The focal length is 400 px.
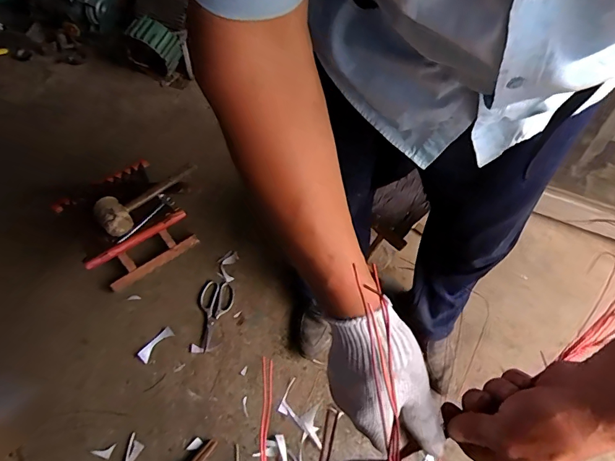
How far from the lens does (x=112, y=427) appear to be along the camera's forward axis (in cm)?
100.5

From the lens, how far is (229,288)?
1164 millimetres

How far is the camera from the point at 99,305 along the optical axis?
1.166 meters

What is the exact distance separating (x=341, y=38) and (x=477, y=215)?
386 millimetres

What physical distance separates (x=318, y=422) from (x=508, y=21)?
0.992 metres

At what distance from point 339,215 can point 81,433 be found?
3.448 feet

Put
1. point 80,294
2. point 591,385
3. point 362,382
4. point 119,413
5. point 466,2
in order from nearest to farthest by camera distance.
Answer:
point 466,2 → point 591,385 → point 362,382 → point 119,413 → point 80,294

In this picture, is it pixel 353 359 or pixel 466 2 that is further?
pixel 353 359

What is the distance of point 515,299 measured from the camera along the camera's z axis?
1.164 meters

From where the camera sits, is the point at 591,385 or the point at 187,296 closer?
the point at 591,385

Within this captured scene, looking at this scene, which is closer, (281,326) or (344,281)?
(344,281)

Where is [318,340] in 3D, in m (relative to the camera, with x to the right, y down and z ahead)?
(0.030, 0.291, 1.060)

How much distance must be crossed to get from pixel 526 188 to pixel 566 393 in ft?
1.298

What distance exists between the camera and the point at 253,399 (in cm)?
103.1

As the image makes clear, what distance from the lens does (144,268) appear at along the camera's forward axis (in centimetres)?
114.4

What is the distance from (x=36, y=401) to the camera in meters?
1.025

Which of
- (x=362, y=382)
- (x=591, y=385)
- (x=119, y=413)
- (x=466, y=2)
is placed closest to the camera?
(x=466, y=2)

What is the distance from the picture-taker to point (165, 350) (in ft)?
3.704

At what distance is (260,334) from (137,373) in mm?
336

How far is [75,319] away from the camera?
1.114 metres

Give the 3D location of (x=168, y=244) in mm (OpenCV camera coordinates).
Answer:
(-409, 40, 1180)

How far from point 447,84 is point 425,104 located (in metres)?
0.036

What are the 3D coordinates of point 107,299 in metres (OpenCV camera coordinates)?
(-0.590, 0.203, 1.186)
